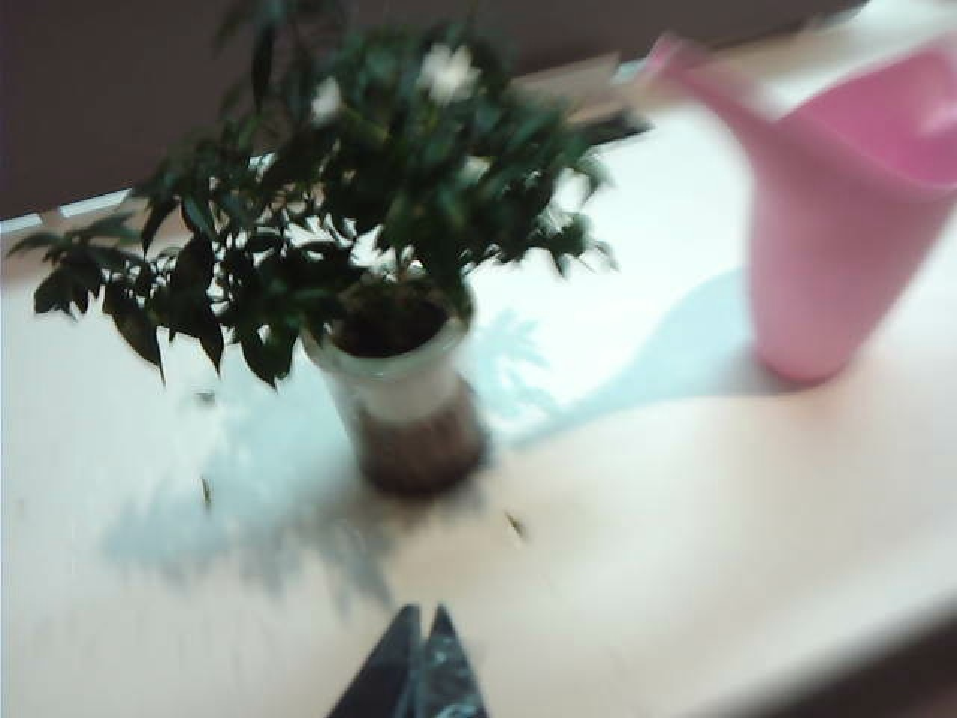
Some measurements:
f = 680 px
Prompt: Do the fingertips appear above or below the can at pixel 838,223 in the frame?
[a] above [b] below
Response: [b] below

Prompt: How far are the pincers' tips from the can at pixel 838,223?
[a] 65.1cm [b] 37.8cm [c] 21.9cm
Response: [b] 37.8cm

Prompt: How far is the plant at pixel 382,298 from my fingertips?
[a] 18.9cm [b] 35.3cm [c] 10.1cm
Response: [b] 35.3cm

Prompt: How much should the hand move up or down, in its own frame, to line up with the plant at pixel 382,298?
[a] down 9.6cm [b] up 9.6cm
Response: [a] down 9.6cm

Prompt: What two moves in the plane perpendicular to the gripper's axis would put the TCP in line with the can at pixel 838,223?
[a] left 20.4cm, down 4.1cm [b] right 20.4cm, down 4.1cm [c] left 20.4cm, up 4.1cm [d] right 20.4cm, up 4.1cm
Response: [b] right 20.4cm, down 4.1cm

